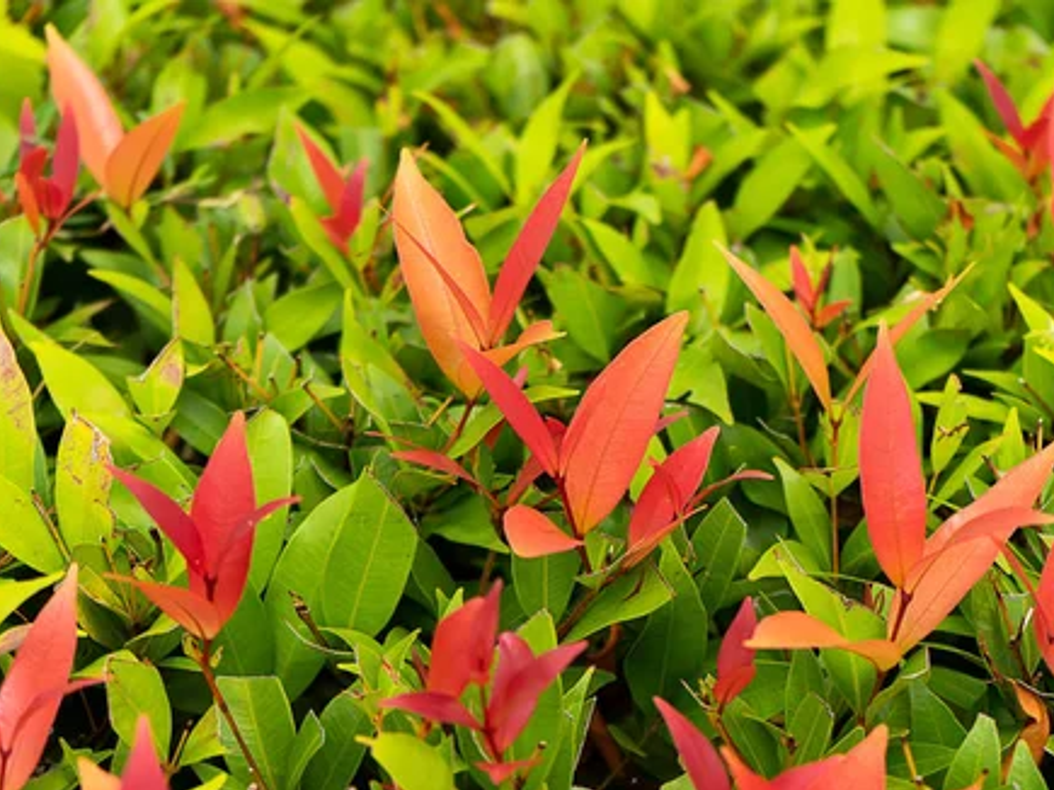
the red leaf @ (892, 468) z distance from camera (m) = 0.53
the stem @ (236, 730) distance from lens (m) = 0.53
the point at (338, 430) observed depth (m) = 0.63
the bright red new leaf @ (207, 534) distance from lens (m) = 0.52
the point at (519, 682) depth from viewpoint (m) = 0.49
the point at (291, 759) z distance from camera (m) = 0.54
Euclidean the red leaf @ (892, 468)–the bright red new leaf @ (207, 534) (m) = 0.16
